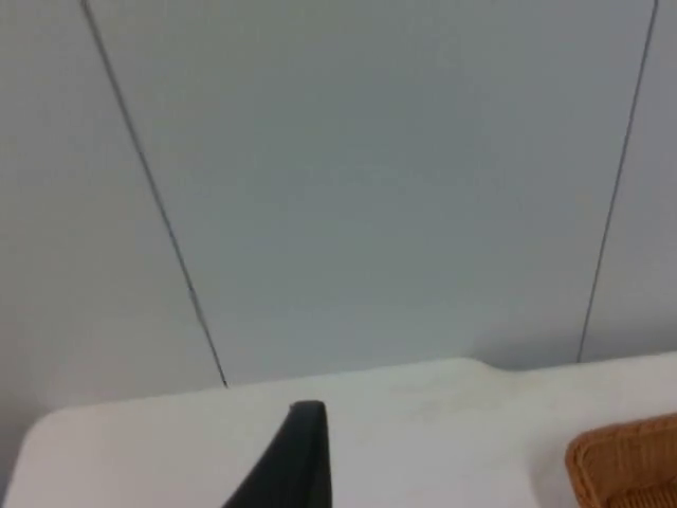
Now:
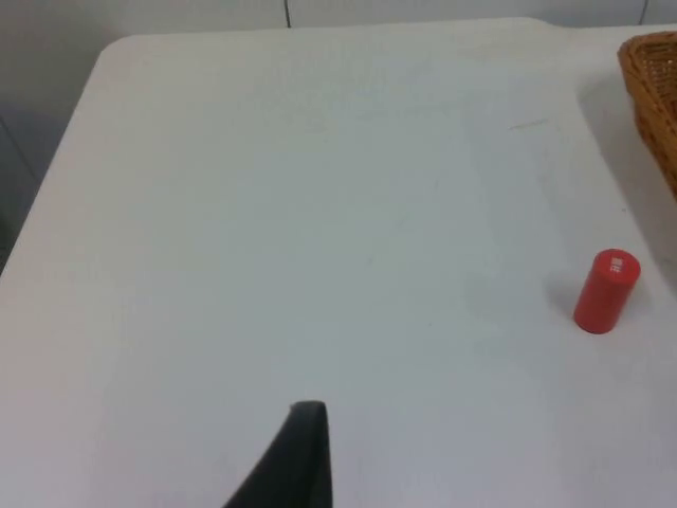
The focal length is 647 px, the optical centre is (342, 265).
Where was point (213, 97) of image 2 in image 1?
[143, 503]
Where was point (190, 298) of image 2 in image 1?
out of view
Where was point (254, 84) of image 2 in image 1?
[188, 477]
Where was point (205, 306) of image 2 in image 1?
out of view
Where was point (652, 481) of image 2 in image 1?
out of view
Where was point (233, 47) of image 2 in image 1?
[167, 419]
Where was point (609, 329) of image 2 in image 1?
out of view
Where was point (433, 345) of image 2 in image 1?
out of view
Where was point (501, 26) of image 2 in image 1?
[443, 372]
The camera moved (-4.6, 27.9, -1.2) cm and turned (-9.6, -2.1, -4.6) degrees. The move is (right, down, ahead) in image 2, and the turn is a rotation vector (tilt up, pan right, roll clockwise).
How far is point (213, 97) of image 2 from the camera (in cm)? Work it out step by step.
Match in image 1: (143, 503)
Lens distortion: small
Corrected for the turn = (143, 503) rotated by (9.6, 2.1, 4.6) degrees = (163, 370)
Parallax in y = 370 − 97 = 273 px
Pixels from centre = 370 − 265 = 105 px
Depth = (focal length × move down − pixels from centre × move ahead) / parallax = (647 × 27.9 − 105 × (-1.2)) / 273 = (18051.3 − (-126)) / 273 = 18177.3 / 273 = 66.6 cm
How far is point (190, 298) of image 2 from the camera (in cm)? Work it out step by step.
Match in image 1: out of view, so can't triangulate
Estimated depth ≈ 49.6 cm
